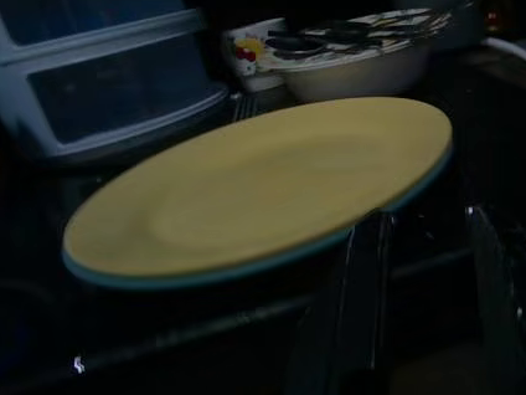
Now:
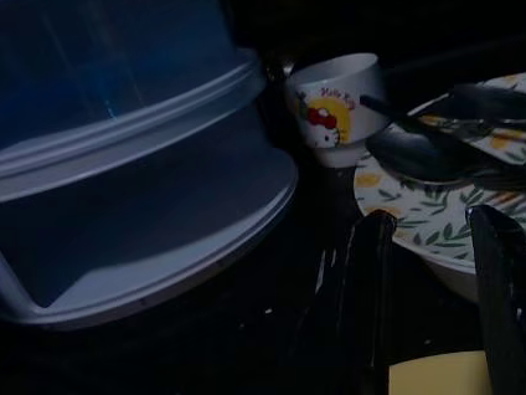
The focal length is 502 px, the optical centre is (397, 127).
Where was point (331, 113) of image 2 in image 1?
[252, 50]
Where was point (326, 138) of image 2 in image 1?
[248, 68]
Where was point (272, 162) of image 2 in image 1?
[210, 84]
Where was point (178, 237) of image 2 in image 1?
[148, 114]
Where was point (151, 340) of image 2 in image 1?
[135, 153]
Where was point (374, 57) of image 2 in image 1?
[282, 18]
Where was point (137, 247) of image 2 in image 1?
[120, 121]
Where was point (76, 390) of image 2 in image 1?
[92, 171]
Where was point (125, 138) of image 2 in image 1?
[122, 37]
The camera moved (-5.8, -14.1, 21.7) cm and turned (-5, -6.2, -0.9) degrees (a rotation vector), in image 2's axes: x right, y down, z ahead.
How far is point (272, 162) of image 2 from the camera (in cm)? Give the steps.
Same point in image 1: (210, 84)
Lens distortion: small
With the camera's turn undone = (210, 84) rotated by (5, 6.2, 0.9) degrees = (269, 39)
Parallax in y = 39 - 162 = -123 px
Pixels from centre = 39 - 127 = -88 px
Depth = (focal length * move down - pixels from centre * move ahead) / parallax = (502 * (-14.1) - (-88) * 21.7) / (-123) = (-7078.2 - (-1909.6)) / (-123) = -5168.6 / (-123) = 42.0 cm
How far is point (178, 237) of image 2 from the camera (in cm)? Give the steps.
Same point in image 1: (148, 114)
Lens distortion: small
With the camera's turn undone = (148, 114) rotated by (5, 6.2, 0.9) degrees = (212, 68)
Parallax in y = 68 - 237 = -169 px
Pixels from centre = 68 - 127 = -59 px
Depth = (focal length * move down - pixels from centre * move ahead) / parallax = (502 * (-14.1) - (-59) * 21.7) / (-169) = (-7078.2 - (-1280.3)) / (-169) = -5797.9 / (-169) = 34.3 cm
